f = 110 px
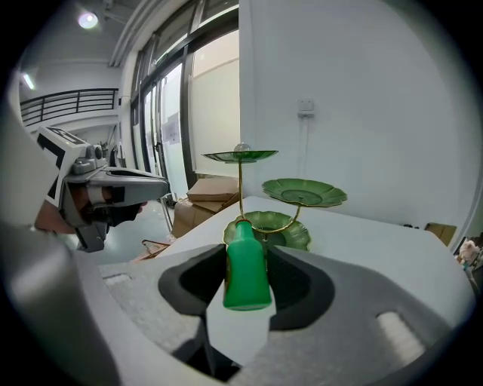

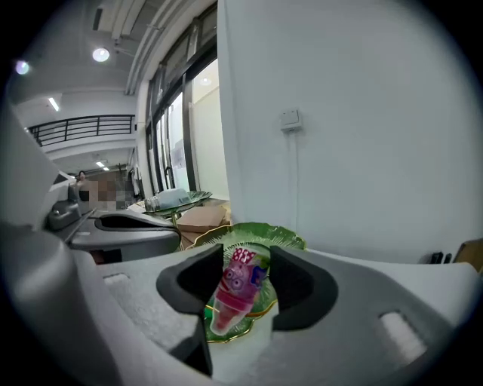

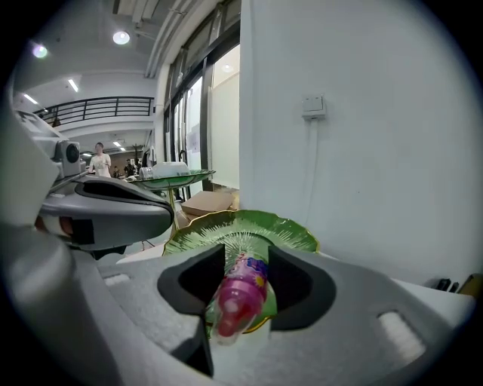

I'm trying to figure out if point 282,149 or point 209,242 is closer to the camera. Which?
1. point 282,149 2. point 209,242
2. point 209,242
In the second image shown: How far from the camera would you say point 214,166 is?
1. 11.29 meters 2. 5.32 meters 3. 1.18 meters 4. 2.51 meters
3. 1.18 meters
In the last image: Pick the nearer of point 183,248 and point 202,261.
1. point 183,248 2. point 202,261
2. point 202,261
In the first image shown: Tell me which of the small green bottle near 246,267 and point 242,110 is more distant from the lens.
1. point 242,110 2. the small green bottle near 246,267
1. point 242,110
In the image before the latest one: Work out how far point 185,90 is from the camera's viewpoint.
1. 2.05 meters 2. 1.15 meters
2. 1.15 meters
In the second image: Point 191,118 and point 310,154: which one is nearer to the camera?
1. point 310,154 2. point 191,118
1. point 310,154
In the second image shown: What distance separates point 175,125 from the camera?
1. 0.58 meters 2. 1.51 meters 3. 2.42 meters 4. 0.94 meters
2. 1.51 meters
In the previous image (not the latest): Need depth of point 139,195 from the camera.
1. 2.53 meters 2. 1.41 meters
1. 2.53 meters
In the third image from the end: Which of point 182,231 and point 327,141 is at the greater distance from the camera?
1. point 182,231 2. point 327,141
1. point 182,231
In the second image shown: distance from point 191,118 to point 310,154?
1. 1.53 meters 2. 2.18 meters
1. 1.53 meters
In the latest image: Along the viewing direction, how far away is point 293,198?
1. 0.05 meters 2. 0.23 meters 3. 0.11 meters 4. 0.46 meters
4. 0.46 meters
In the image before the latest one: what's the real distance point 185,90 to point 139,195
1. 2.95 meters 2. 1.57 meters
1. 2.95 meters
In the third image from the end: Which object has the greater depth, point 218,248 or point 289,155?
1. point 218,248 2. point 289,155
2. point 289,155
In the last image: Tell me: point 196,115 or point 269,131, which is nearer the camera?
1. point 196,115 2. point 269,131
2. point 269,131
